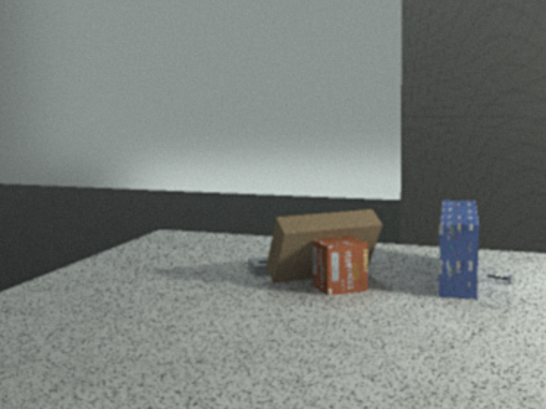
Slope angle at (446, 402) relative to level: 0 degrees
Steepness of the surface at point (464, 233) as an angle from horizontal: 89 degrees
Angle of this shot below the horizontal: 9 degrees
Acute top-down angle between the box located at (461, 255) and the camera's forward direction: 14 degrees
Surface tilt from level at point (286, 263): 61 degrees
